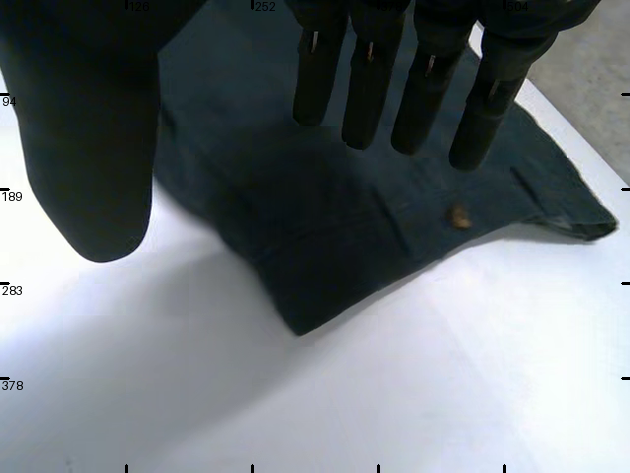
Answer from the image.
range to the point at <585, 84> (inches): 22.8
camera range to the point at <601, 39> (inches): 21.8
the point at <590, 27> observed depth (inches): 22.0
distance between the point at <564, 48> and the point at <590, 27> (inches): 1.5
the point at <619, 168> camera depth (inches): 22.4
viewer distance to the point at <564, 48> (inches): 23.2
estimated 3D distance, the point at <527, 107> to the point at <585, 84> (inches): 3.9
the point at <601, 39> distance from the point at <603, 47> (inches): 0.5
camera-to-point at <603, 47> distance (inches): 21.8
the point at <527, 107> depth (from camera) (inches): 22.6
